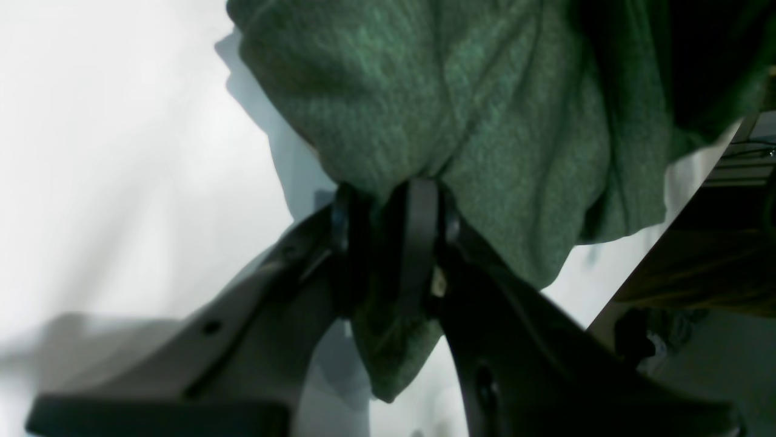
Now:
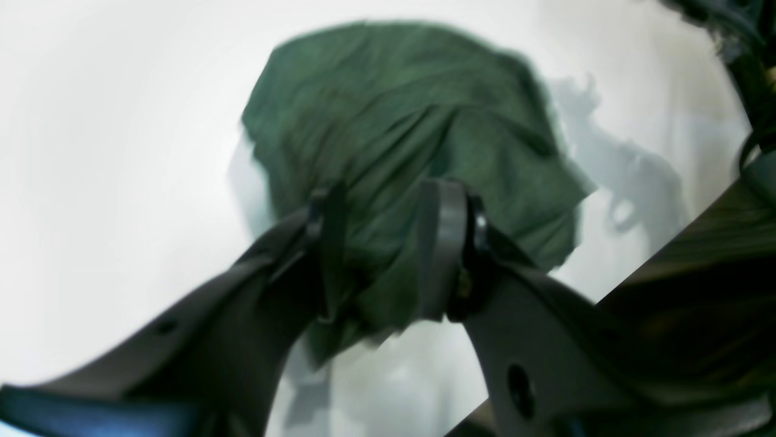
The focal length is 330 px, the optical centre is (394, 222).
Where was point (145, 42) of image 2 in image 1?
out of view
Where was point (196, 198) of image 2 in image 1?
[76, 107]
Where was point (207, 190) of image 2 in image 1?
[99, 90]
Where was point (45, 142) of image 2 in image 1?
out of view
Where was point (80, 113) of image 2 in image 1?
out of view
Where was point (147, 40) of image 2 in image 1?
out of view
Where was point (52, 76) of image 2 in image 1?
out of view
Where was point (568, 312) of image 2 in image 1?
on the gripper
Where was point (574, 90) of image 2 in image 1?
out of view
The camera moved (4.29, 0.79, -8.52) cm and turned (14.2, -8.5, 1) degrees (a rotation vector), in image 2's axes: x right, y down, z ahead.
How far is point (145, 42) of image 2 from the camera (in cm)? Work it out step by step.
Same point in image 1: out of view, so can't triangulate
Depth ≈ 18.2 cm
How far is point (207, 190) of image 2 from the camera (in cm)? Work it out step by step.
Same point in image 1: (99, 90)
Lens distortion: small
With the camera's turn undone = (99, 90) rotated by (-14.2, 8.5, -1) degrees = (189, 191)
Disparity in x = 189 − 207 = -18 px
Pixels from centre = 189 − 394 = -205 px
Depth = (focal length × move right − pixels from centre × move ahead) / disparity = (330 × 4.29 − (-205) × (-8.52)) / (-18) = (1415.7 − 1746.6) / (-18) = -330.9 / (-18) = 18.4 cm
